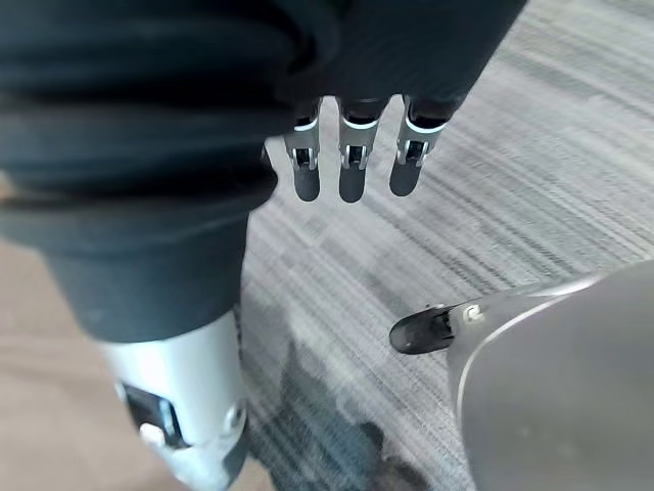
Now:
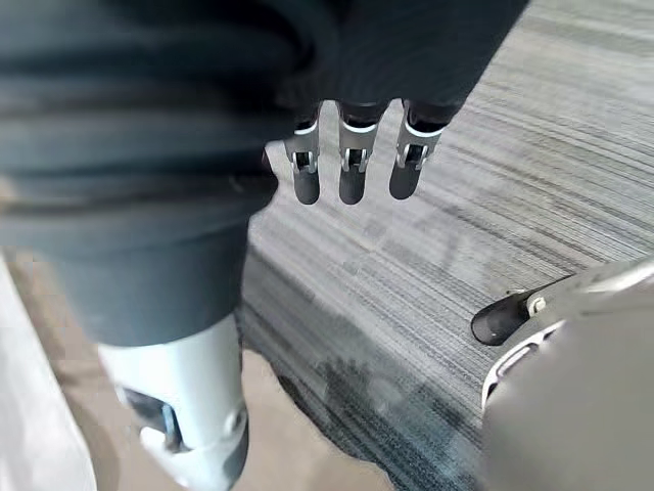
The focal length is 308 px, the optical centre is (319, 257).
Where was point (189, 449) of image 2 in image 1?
on the gripper
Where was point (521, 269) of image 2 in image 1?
[443, 285]
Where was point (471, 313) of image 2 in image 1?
[392, 321]
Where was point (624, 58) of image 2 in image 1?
[569, 97]
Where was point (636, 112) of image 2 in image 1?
[568, 151]
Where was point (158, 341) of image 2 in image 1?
on the gripper
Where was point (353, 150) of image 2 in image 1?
on the gripper
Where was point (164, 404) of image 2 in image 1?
on the gripper
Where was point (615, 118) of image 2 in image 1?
[548, 154]
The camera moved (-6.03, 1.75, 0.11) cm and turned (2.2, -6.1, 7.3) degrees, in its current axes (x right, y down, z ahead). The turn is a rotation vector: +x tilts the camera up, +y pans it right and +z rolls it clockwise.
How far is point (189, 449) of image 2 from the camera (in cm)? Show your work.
Same point in image 1: it moves with the camera, so can't triangulate
Depth ≈ 7.3 cm
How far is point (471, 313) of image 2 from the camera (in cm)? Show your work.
Same point in image 1: (392, 321)
Lens distortion: small
With the camera's turn undone = (392, 321) rotated by (-2.2, 6.1, -7.3) degrees = (437, 323)
Disparity in x = 437 - 471 = -34 px
Pixels from centre = 437 - 319 = 118 px
Depth = (focal length × move right - pixels from centre × move ahead) / disparity = (308 × (-6.03) - 118 × 0.11) / (-34) = (-1857.24 - 12.98) / (-34) = -1870.22 / (-34) = 55.0 cm
